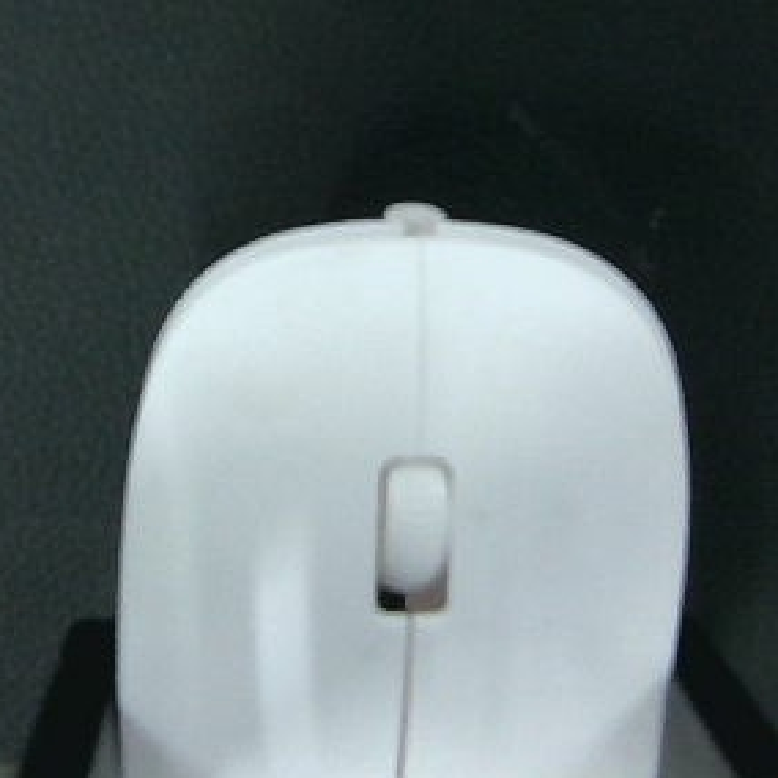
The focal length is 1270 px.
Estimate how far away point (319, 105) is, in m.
0.15
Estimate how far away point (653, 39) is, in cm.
14.3
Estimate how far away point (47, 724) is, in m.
0.13
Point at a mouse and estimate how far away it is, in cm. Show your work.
Position in the image: (401, 541)
Endpoints: (124, 522), (682, 585)
Size in pixels = √((682 - 124)² + (585 - 522)²) = 562 px
Actual size ≈ 5.8 cm
Depth = focal length · actual size / size in pixels = 1270 · 5.8 / 562 = 13.1 cm
